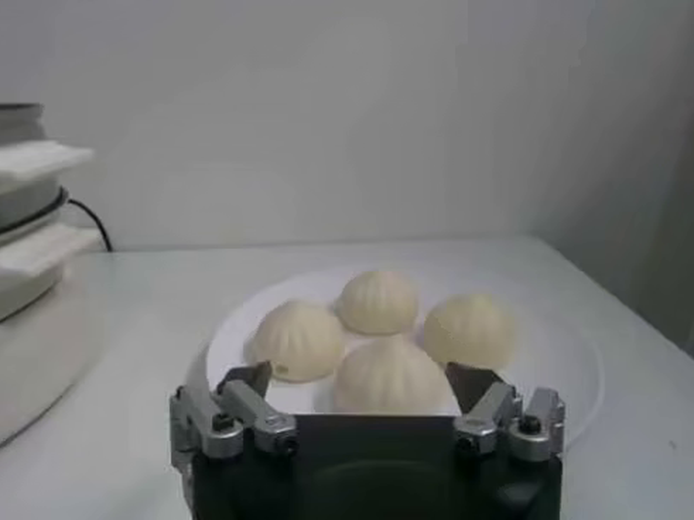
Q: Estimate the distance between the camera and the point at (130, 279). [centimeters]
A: 58.8
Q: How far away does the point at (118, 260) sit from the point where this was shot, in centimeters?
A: 63.8
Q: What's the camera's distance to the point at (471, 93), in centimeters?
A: 60.2
